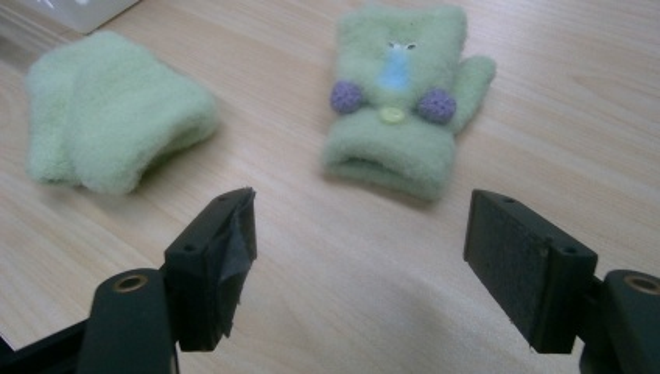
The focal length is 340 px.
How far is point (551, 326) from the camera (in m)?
0.07
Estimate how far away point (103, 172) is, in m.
0.14
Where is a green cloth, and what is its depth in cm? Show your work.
Location: (120, 112)
Endpoints: (30, 112), (215, 112)
Apparent size = 215 - 30 = 185 px
Physical size ≈ 9.2 cm
Distance from the camera = focal length * physical size / apparent size = 340 * 9.2 / 185 = 16.9 cm
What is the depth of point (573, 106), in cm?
17.3
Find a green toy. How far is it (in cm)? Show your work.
Location: (408, 91)
Endpoints: (334, 89), (477, 107)
Apparent size = sqrt((477 - 334)^2 + (107 - 89)^2) = 144 px
Physical size ≈ 7.0 cm
Distance from the camera = focal length * physical size / apparent size = 340 * 7.0 / 144 = 16.5 cm
